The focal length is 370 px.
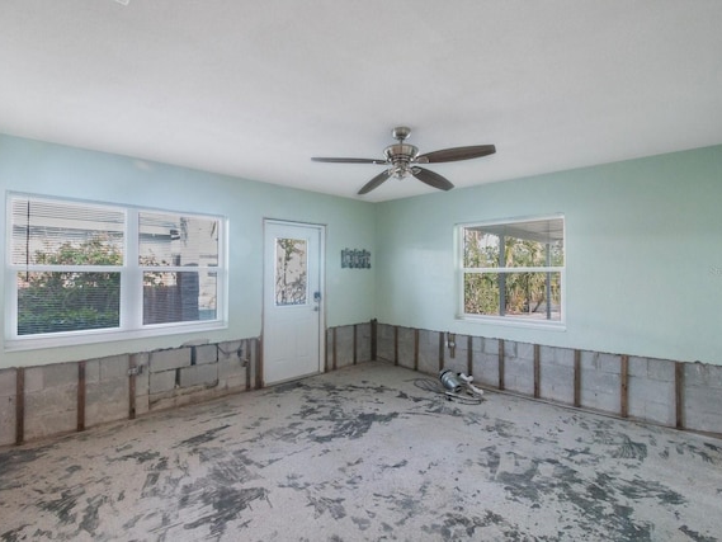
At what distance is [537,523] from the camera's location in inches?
85.9

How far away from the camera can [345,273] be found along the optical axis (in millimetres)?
5683

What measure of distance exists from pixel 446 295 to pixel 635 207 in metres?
2.31

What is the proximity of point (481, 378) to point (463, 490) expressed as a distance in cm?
245

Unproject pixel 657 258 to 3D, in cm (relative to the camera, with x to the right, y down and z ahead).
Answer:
(286, -12, 366)

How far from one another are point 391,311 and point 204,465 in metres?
3.60

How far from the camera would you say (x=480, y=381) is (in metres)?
4.81

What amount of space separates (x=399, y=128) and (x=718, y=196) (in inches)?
117

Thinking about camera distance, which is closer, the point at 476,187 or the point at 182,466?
the point at 182,466

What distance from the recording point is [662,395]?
3.61 m

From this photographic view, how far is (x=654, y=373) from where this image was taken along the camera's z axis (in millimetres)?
3660

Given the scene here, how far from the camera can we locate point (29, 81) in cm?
221

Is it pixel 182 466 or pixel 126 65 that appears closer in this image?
pixel 126 65

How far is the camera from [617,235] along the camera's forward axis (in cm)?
388

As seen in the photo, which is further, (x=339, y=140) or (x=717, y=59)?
(x=339, y=140)

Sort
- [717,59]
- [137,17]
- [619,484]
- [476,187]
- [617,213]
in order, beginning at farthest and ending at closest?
[476,187]
[617,213]
[619,484]
[717,59]
[137,17]

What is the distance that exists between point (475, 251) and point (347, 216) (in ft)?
6.40

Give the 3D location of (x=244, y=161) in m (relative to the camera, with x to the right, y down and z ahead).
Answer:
(-1.22, -1.14, 3.84)

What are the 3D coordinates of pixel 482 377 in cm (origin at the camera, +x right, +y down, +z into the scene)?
(155, 136, 479)

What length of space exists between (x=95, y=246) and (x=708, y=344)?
226 inches

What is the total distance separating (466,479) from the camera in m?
2.64

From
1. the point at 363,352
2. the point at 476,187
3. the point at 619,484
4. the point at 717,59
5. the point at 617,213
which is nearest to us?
the point at 717,59

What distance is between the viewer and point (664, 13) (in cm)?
167
